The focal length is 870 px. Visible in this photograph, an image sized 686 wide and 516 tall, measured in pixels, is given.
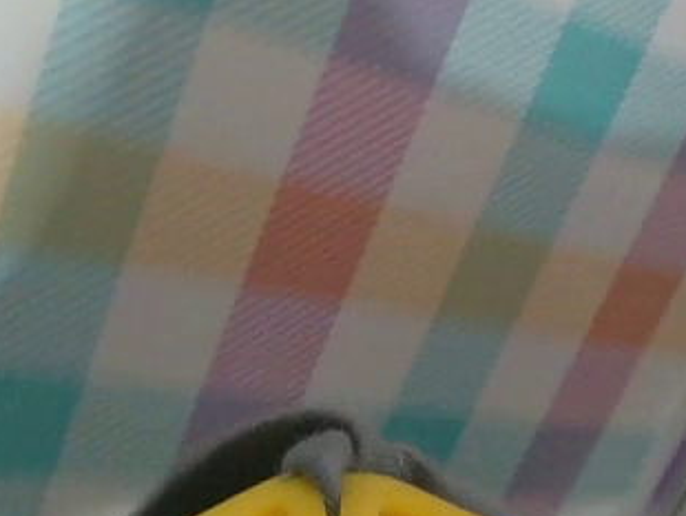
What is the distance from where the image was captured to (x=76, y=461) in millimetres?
630

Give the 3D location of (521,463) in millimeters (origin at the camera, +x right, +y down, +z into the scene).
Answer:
(170, 196, 848)

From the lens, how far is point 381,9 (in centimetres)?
56.8

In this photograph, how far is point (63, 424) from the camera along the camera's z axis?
2.008 feet

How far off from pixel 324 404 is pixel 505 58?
0.998 feet

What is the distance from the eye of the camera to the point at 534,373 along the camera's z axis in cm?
79.7

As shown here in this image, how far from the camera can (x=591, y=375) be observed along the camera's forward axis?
0.833 m

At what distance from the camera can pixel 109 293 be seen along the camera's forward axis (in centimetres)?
58.1

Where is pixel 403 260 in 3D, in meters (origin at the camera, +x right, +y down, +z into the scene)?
(0.047, 0.001, 0.673)

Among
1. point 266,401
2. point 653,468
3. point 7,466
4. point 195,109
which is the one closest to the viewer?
point 195,109

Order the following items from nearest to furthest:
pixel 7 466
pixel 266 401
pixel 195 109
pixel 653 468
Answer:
pixel 195 109
pixel 7 466
pixel 266 401
pixel 653 468

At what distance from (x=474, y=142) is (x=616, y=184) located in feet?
0.512

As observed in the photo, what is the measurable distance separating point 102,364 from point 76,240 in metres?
0.098

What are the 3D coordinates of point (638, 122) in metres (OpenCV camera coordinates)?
(0.242, -0.111, 0.710)

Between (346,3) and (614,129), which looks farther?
(614,129)

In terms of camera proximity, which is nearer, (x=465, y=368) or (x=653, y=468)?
(x=465, y=368)

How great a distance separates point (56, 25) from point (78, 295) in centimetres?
17.9

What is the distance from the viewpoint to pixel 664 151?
2.425ft

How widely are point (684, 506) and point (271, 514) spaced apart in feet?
3.237

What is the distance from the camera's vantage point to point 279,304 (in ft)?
2.110

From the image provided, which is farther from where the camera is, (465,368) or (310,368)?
(465,368)

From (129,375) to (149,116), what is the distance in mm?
191

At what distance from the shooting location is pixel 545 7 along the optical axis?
621mm
